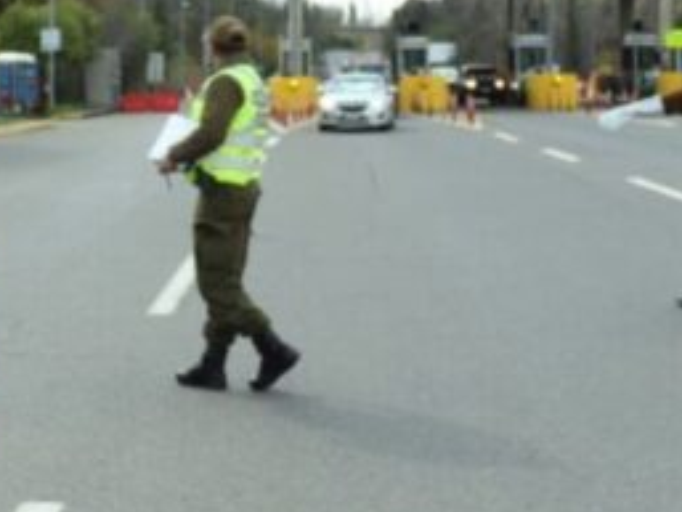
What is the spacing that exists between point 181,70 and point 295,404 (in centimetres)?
7172

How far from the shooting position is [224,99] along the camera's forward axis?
8508mm

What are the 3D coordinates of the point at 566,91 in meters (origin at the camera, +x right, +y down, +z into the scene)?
(7.59, -5.56, 60.01)

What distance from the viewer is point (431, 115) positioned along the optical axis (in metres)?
54.4

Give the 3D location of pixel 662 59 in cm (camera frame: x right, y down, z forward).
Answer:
(1077, -661, 5986)

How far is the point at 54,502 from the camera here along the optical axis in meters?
6.29

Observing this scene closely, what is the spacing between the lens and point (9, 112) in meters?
58.1

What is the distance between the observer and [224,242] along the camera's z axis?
27.8 feet

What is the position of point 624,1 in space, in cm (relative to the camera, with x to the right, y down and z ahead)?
(1036, -931, 6488)

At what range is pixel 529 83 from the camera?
6144 cm

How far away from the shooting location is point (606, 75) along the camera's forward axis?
6527cm

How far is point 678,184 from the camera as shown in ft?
74.4

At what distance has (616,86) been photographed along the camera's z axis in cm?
5957
